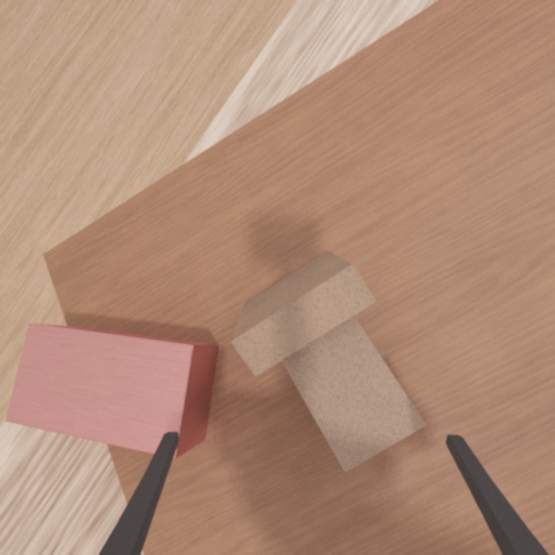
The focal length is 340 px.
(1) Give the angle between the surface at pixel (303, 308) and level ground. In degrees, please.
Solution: 25 degrees
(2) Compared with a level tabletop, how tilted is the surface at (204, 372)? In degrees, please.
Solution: 90 degrees
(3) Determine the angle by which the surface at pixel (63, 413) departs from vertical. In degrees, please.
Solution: 90 degrees
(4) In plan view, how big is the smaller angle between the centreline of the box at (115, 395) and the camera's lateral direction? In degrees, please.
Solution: 7 degrees
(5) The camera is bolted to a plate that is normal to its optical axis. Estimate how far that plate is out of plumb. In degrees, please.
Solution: 73 degrees
